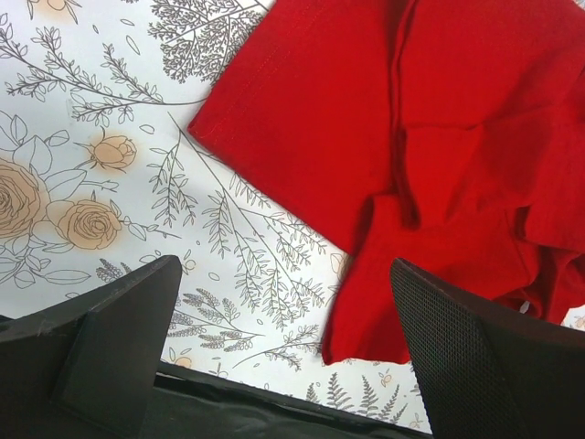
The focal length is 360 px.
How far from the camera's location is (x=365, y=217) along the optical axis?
9.51 inches

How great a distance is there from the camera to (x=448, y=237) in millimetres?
258

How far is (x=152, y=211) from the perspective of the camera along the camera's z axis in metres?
0.193

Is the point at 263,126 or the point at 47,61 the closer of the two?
the point at 47,61

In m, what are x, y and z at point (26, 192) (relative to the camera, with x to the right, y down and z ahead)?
(-0.123, -0.014, 0.169)

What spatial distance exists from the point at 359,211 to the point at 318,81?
0.284ft

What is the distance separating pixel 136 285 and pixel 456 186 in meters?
0.218

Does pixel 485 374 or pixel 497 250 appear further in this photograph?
pixel 497 250

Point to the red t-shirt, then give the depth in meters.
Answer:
(411, 136), 0.231 meters

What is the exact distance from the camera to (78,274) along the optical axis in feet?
0.614

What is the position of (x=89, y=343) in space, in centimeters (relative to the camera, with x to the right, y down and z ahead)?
(-4.6, 2.8, 8.3)

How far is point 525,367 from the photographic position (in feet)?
0.212

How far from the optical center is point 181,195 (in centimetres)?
19.6

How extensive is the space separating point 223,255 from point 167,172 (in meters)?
0.059

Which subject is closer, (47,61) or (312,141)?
(47,61)

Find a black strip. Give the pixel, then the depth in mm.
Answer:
[228,412], 251 mm

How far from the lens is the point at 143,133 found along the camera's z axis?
0.180 meters

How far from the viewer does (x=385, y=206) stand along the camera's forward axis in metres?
0.235

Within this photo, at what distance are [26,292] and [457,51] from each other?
29.2cm
